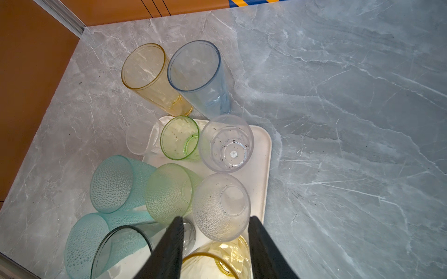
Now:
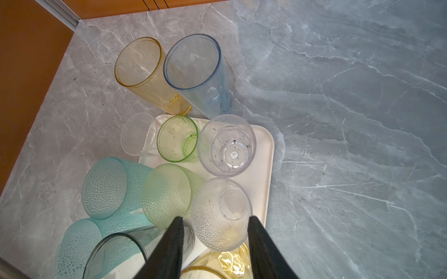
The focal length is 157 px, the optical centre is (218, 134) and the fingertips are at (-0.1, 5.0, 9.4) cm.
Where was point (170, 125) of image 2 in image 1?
[173, 126]
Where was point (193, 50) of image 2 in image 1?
[195, 55]
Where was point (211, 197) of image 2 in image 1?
[211, 193]
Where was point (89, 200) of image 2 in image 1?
[96, 196]
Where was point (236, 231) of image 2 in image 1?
[235, 225]
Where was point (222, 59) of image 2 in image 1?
[221, 64]
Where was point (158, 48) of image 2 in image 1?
[162, 53]
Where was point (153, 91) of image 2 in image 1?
[157, 93]
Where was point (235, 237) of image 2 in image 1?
[235, 230]
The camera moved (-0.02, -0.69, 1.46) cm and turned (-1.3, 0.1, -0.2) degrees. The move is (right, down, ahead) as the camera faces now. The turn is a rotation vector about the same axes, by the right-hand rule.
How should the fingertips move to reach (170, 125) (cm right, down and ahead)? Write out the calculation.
In image 1: (173, 126)
Lens distortion: small
Without the rotation = (173, 126) rotated by (1.3, -0.1, 0.2) degrees = (173, 122)
Disparity in x = 173 − 170 = 3 px, too small to triangulate
Depth ≈ 27.7 cm
Right of the camera ≈ -8.3 cm
Down from the camera ≈ -1.5 cm
Offset = (right, down, depth) − fingertips = (-8.3, -1.5, 27.7) − (-0.1, 5.0, 9.4) = (-8.2, -6.5, 18.3) cm
If I closed now, would that point be between the fingertips? no
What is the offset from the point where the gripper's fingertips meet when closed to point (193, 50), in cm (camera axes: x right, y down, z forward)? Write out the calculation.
In image 1: (195, 55)
Lens distortion: small
Without the rotation = (195, 55) rotated by (1.3, -0.1, 0.2) degrees = (195, 50)
Disparity in x = 195 − 193 = 2 px, too small to triangulate
Depth ≈ 23.3 cm
Right of the camera ≈ -3.6 cm
Down from the camera ≈ -11.8 cm
Offset = (right, down, depth) − fingertips = (-3.6, -11.8, 23.3) − (-0.1, 5.0, 9.4) = (-3.5, -16.8, 13.9) cm
If I closed now, would that point be between the fingertips? no
